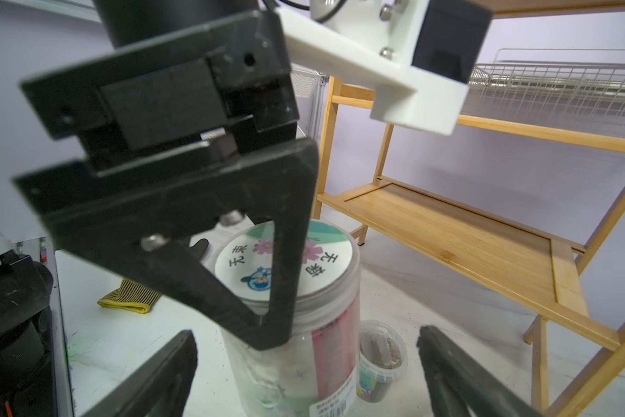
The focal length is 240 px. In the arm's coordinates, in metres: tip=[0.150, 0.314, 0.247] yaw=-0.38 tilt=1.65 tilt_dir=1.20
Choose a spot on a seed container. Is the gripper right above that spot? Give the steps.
Seed container: at (301, 372)
Going straight down, the gripper lands at: (299, 396)
Offset right in the picture: about 0.000 m
Offset up in the picture: about 0.005 m
Picture right, in the arm's axes = (cos(yaw), sin(yaw)) = (cos(-0.38), sin(-0.38)) = (0.929, -0.371)
Picture up, in the arm's axes = (-sin(yaw), cos(yaw)) = (0.371, 0.929)
Move = offset right * picture right + offset up * picture up = 0.000 * (0.929, -0.371) + 0.005 * (0.371, 0.929) = (0.002, 0.005) m
Goal = tip + move = (0.150, 0.314) + (0.002, 0.005) = (0.152, 0.319) m
Length of the move = sqrt(0.002^2 + 0.005^2) = 0.005 m
Lined up (within 0.02 m)? 0.005 < 0.02, so yes
